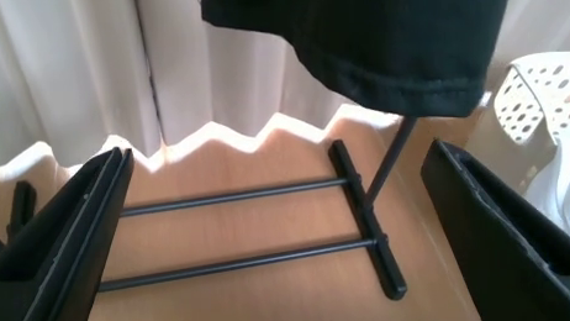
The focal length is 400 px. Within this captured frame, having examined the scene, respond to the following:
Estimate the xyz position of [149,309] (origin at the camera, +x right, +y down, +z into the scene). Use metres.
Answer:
(-0.271, 0.299, 0.777)

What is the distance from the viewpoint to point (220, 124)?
1.073 meters

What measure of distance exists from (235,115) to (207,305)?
47.7 cm

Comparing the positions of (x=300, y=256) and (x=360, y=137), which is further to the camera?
(x=360, y=137)

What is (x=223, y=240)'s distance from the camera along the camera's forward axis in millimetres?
892

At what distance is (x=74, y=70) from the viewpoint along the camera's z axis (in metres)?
0.816

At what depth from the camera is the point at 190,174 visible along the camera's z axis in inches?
39.72

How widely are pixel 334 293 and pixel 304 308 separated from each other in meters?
0.074

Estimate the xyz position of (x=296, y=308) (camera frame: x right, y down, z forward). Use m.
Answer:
(0.024, 0.300, 0.812)

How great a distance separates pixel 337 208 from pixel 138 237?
1.545ft

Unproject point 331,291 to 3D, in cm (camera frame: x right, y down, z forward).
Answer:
(9.6, 27.5, 84.3)

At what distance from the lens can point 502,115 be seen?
79.4cm

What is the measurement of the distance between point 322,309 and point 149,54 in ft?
2.078

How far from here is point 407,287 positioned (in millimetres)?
867

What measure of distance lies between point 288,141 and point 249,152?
115mm

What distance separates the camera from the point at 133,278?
0.807 m

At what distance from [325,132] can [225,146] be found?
0.281 meters

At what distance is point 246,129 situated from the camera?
106.7 cm

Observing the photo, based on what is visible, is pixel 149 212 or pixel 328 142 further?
pixel 328 142

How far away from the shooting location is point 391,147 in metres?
0.801
